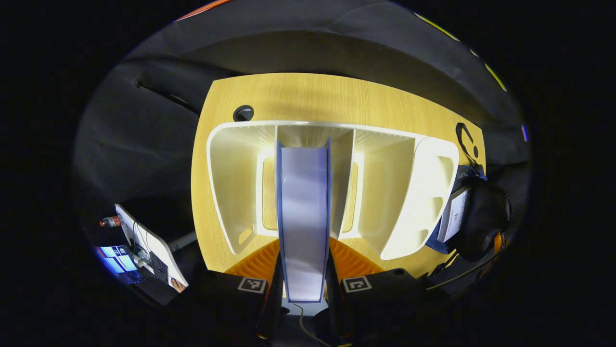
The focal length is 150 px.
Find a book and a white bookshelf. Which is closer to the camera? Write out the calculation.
Book: at (304, 212), depth ≈ 11.5 cm
White bookshelf: at (230, 193), depth ≈ 21.0 cm
Comparison: 11.5 < 21.0
Closer: book
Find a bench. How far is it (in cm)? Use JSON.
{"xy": [298, 96], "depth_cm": 30.9}
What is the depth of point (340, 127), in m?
0.14
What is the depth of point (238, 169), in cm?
23.5
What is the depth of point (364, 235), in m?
0.29
